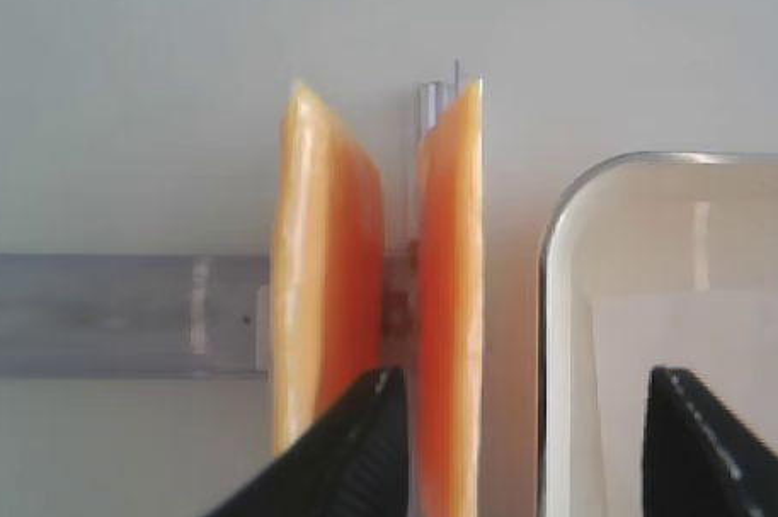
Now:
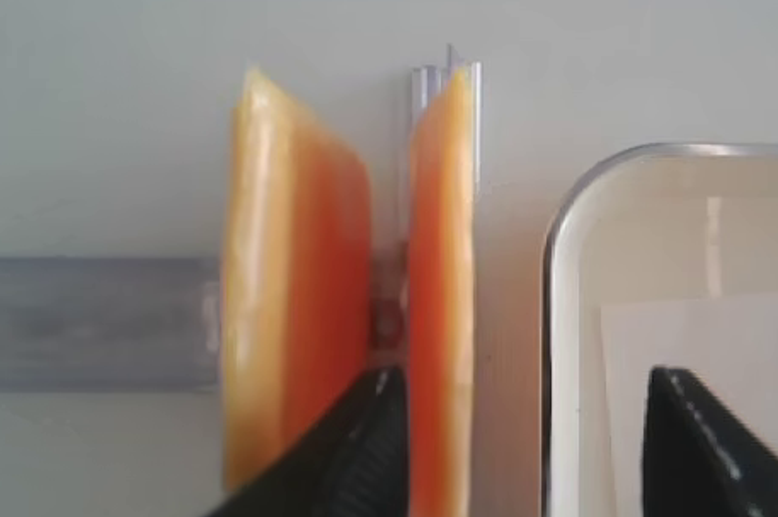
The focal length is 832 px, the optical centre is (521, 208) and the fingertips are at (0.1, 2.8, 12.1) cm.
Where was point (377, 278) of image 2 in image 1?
[388, 273]
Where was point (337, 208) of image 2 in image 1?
[359, 207]
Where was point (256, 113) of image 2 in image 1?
[301, 118]
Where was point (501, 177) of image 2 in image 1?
[497, 182]
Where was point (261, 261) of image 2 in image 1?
[304, 246]
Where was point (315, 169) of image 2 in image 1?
[344, 169]
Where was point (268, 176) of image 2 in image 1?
[310, 172]
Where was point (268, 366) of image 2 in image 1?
[310, 347]
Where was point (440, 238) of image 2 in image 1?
[453, 236]
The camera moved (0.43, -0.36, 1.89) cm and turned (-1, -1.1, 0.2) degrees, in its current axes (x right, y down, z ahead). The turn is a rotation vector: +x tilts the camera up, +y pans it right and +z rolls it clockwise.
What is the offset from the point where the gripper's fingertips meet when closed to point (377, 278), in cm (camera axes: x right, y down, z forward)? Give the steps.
In image 1: (388, 273)
Lens distortion: small
Corrected for the turn = (388, 273) rotated by (1, 1.1, -0.2) degrees = (405, 259)
Disparity in x = 405 − 377 = 28 px
Pixels from centre = 405 − 521 = -116 px
Depth = (focal length × move right − pixels from centre × move ahead) ÷ disparity = (832 × 0.43 − (-116) × 1.89) ÷ 28 = (357.76 − (-219.24)) ÷ 28 = 577 ÷ 28 = 20.6 cm
Right of the camera = (x − centre x) × depth ÷ focal length = (377 − 521) × 20.6 ÷ 832 = -3.6 cm
Down from the camera = (y − centre y) × depth ÷ focal length = (278 − 208) × 20.6 ÷ 832 = 1.7 cm
From the fingertips = (right, down, depth) − fingertips = (-3.6, 1.7, 20.6) − (0.1, 2.8, 12.1) = (-3.7, -1.1, 8.5) cm
Would the fingertips close on that exact spot? no
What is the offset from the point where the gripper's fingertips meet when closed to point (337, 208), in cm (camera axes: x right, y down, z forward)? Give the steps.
In image 1: (359, 207)
Lens distortion: small
Corrected for the turn = (359, 207) rotated by (1, 1.1, -0.2) degrees = (375, 193)
Disparity in x = 375 − 337 = 38 px
Pixels from centre = 375 − 521 = -146 px
Depth = (focal length × move right − pixels from centre × move ahead) ÷ disparity = (832 × 0.43 − (-146) × 1.89) ÷ 38 = (357.76 − (-275.94)) ÷ 38 = 633.7 ÷ 38 = 16.7 cm
Right of the camera = (x − centre x) × depth ÷ focal length = (337 − 521) × 16.7 ÷ 832 = -3.7 cm
Down from the camera = (y − centre y) × depth ÷ focal length = (208 − 208) × 16.7 ÷ 832 = 0.0 cm
From the fingertips = (right, down, depth) − fingertips = (-3.7, 0.0, 16.7) − (0.1, 2.8, 12.1) = (-3.8, -2.8, 4.6) cm
Would the fingertips close on that exact spot? no
